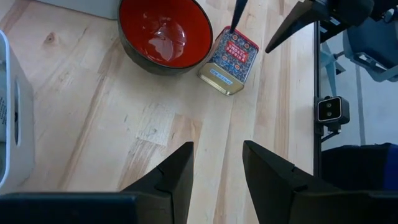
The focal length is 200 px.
In my own camera frame, to point at the tin at pixel (229, 52) I have to go up.
The lateral and vertical move bringing the gripper in line with the bowl at pixel (165, 31) is 5.8 cm left and 6.7 cm up.
From the lens, the tin at pixel (229, 52) is about 29.2 cm away.
In the gripper's forward direction, the gap from the tips to the bowl at pixel (165, 31) measures 19.5 cm.
